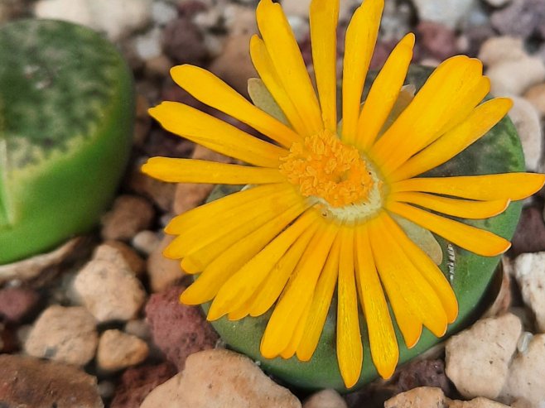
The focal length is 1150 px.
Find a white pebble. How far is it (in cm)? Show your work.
Pixel: (98, 9)
Edge pixels: (35, 4), (151, 14)
Apparent size = sqrt((151 - 35)^2 + (14 - 4)^2) = 116 px
True size ≈ 1.2 cm
Depth = focal length * true size / apparent size = 1150 * 1.2 / 116 = 11.9 cm
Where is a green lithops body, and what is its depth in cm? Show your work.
Pixel: (451, 265)
Edge pixels: (282, 379), (523, 160)
Apparent size = sqrt((523 - 282)^2 + (379 - 160)^2) = 326 px
True size ≈ 2.6 cm
Depth = focal length * true size / apparent size = 1150 * 2.6 / 326 = 9.2 cm
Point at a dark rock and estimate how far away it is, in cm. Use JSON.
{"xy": [178, 326], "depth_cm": 9.5}
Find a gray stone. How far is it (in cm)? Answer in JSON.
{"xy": [483, 356], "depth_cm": 9.3}
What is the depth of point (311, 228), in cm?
8.9
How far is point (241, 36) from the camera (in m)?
0.116
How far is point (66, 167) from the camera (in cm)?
9.5
